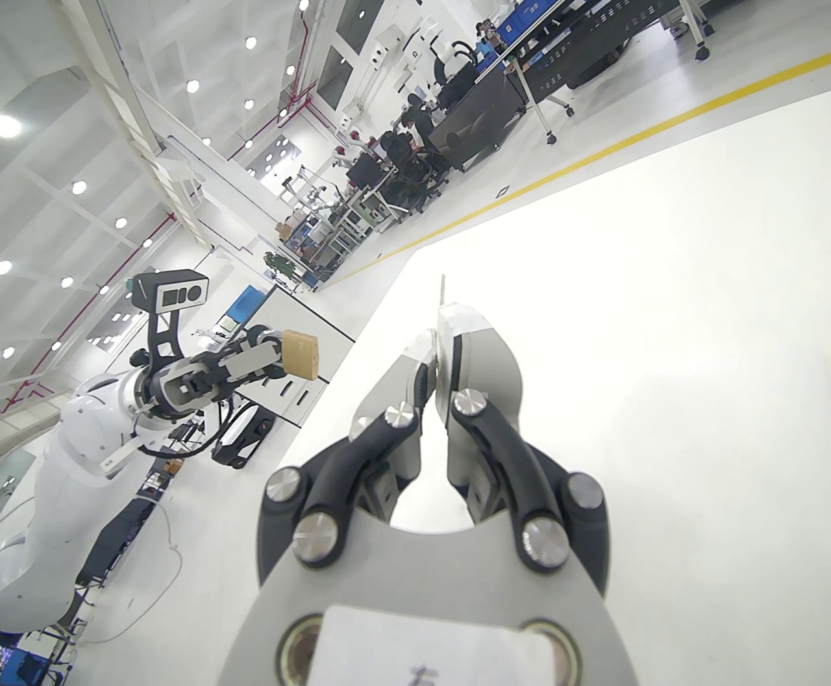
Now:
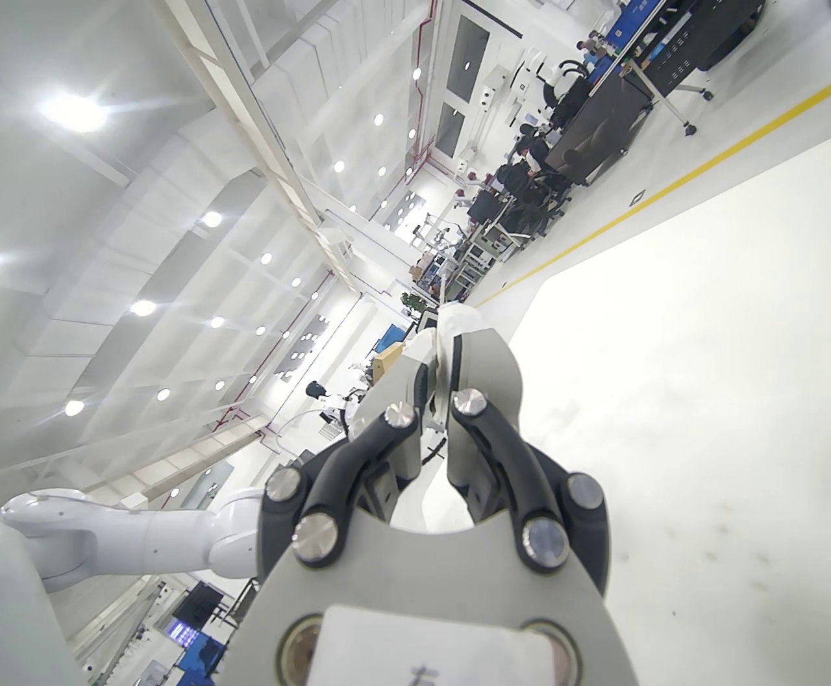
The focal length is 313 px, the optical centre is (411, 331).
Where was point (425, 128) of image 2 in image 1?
[307, 68]
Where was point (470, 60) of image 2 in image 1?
[365, 9]
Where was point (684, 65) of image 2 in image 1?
[556, 77]
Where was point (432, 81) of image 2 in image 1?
[321, 18]
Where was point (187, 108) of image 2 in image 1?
out of view
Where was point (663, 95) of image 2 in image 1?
[536, 101]
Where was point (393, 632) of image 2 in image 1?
on the gripper
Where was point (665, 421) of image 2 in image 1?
hidden
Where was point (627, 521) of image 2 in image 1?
hidden
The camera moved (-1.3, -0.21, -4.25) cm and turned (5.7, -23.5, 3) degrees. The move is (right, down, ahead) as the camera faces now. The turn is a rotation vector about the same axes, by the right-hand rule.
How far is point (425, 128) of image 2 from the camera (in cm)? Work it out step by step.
In image 1: (307, 68)
Lens distortion: too large to triangulate
Depth ~ 704.9 cm
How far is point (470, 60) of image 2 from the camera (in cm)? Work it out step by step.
In image 1: (365, 9)
Lens distortion: too large to triangulate
Depth ~ 584.2 cm
